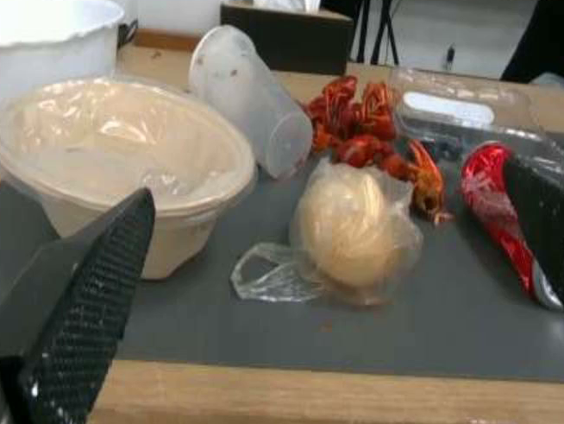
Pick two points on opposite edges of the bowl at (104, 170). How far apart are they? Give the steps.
Actual size ~ 13.3 cm
Edge pixels: (57, 230), (171, 89)
Size in the image = sqrt((171 - 57)**2 + (230 - 89)**2) = 181 px
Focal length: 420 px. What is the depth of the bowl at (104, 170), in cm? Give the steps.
Depth = focal length * actual size / size in the image = 420 * 13.3 / 181 = 30.9 cm
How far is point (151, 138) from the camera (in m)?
0.354
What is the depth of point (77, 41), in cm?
38.5
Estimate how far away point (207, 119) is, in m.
0.344
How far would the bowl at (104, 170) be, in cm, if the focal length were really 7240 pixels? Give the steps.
Depth = focal length * actual size / size in the image = 7240 * 13.3 / 181 = 532.0 cm
